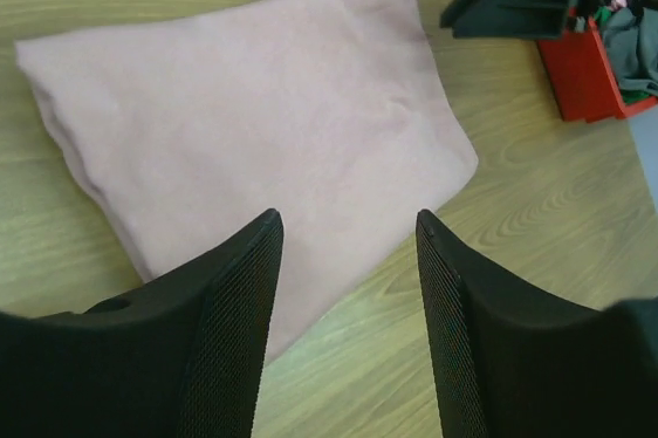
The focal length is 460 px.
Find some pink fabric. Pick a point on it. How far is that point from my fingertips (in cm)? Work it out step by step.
Where the fingertips would meet: at (346, 220), depth ≈ 14.9 cm
Pink fabric: at (296, 103), depth ≈ 31.2 cm
Forward = object depth - fingertip depth = 31.2 - 14.9 = 16.3 cm
Right of the fingertips ≈ -4.1 cm
Down from the fingertips ≈ -5.9 cm
Total distance = √(forward² + right² + down²) = √(16.3² + (-4.1)² + (-5.9)²) = 17.8 cm
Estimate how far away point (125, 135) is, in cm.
23.2
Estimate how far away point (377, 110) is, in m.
0.352
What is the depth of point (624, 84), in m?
0.585
